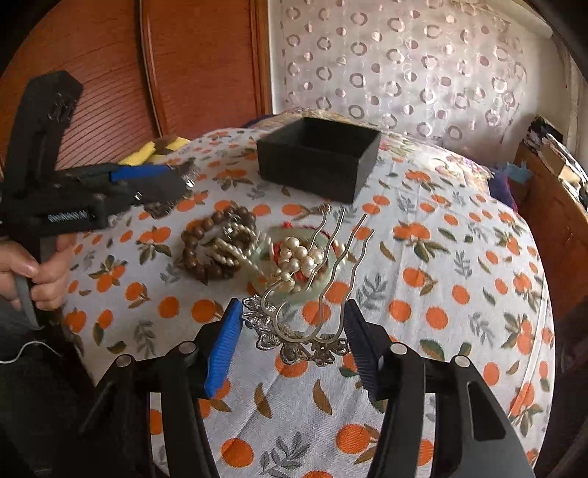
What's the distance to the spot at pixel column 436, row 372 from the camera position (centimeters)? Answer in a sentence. The camera is 6.1 cm from the spot at pixel column 436, row 372.
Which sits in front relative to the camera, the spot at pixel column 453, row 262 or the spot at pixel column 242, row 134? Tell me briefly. Should be the spot at pixel column 453, row 262.
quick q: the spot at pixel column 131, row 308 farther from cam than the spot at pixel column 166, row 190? yes
